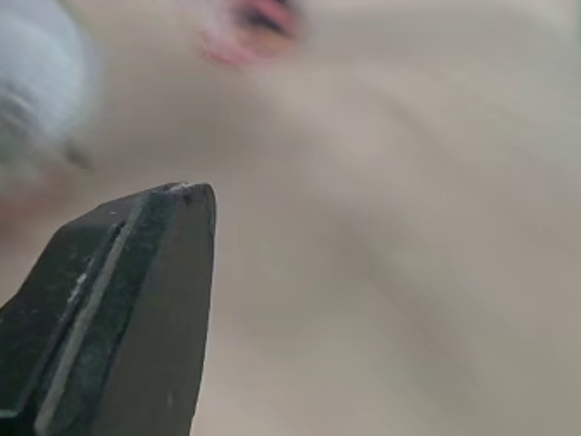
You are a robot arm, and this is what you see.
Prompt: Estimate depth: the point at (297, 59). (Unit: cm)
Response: 39.4 cm.

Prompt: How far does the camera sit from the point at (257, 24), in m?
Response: 0.380 m.

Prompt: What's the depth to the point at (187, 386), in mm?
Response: 86 mm.

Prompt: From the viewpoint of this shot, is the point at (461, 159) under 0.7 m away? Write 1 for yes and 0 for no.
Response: 1

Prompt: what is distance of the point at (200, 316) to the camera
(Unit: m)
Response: 0.094 m.

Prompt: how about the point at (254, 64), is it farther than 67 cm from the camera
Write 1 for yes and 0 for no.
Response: 0

